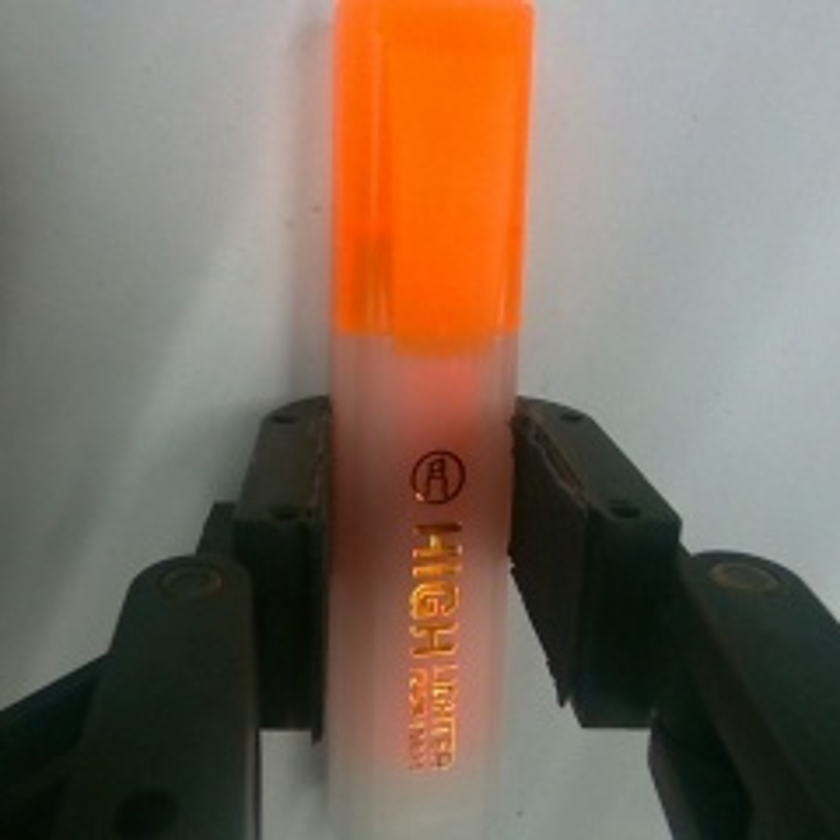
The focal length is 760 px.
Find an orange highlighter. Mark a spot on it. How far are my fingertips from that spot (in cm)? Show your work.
Where the fingertips would meet: at (412, 462), depth ~ 11.2 cm
Orange highlighter: at (432, 54), depth ~ 7.2 cm
Ahead = object depth - fingertip depth = 7.2 - 11.2 = -4.0 cm
Right of the fingertips ~ -0.1 cm
Down from the fingertips ~ -4.1 cm
Total distance = sqrt(ahead**2 + right**2 + down**2) = sqrt((-4.0)**2 + (-0.1)**2 + (-4.1)**2) = 5.7 cm
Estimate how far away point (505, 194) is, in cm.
7.7
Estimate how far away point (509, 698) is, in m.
0.122
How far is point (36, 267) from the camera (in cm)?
9.4
